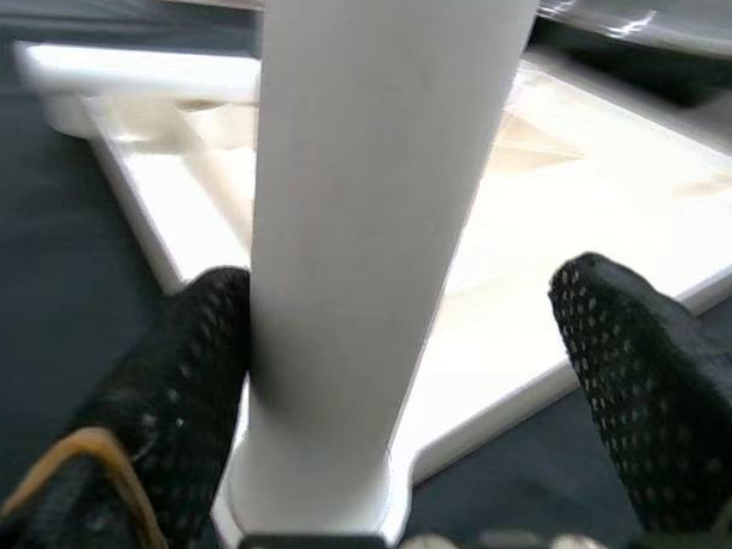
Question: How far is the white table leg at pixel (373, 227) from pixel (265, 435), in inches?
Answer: 2.2 inches.

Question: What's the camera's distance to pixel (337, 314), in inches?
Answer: 3.0 inches.

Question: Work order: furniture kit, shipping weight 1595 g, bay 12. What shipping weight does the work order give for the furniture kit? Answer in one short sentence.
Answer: The work order gives a shipping weight of 1595 g.

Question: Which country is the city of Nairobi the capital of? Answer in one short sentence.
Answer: Nairobi is the capital of Kenya.

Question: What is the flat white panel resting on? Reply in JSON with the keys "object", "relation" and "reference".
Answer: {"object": "white panel", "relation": "on", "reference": "dark surface"}

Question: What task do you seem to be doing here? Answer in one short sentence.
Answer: I seem to be putting together or taking apart a small white table.

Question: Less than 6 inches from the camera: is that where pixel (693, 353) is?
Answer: Yes.

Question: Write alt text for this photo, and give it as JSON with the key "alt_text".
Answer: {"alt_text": "Two black, dotted gripper fingers on either side of a thick white post at the corner of a white panel on a dark surface."}

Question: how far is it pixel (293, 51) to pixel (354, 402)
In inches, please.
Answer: 2.3 inches.

